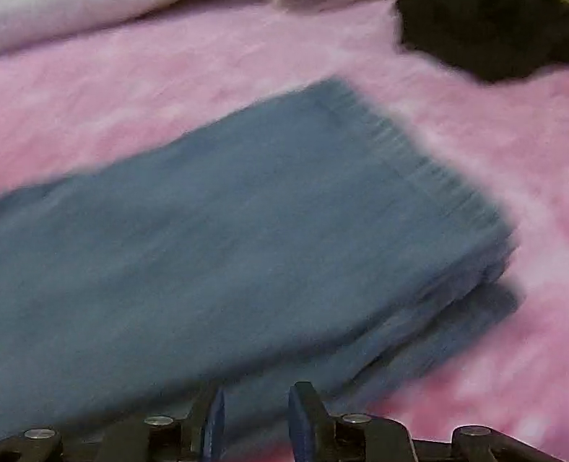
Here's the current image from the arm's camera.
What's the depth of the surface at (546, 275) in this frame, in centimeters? 27.3 centimeters
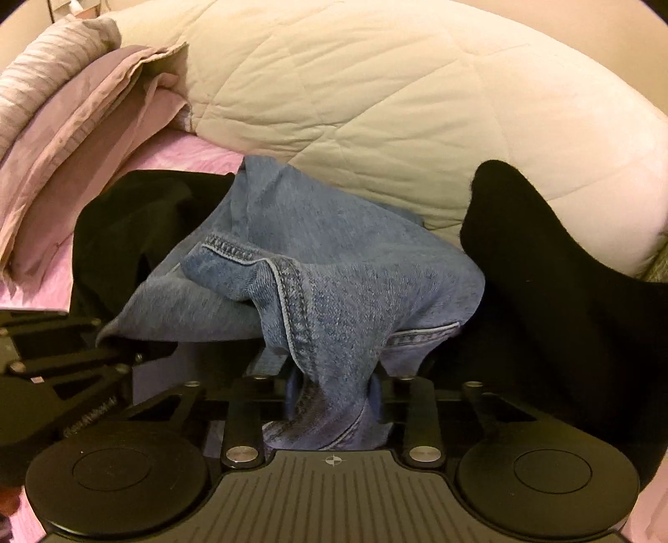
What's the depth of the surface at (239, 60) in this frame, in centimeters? 33.0 centimeters
